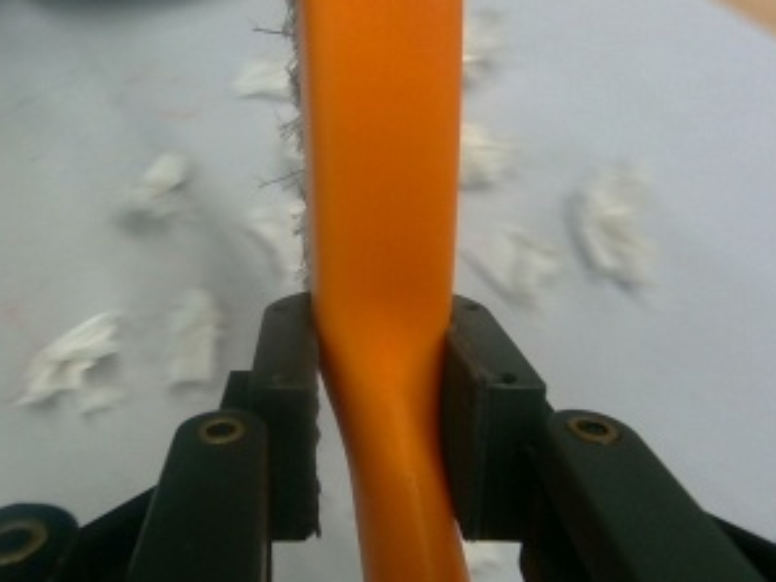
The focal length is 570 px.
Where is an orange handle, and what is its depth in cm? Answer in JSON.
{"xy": [377, 40], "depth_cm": 8.0}
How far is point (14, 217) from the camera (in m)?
0.27
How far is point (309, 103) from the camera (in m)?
0.09
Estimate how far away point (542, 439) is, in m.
0.07
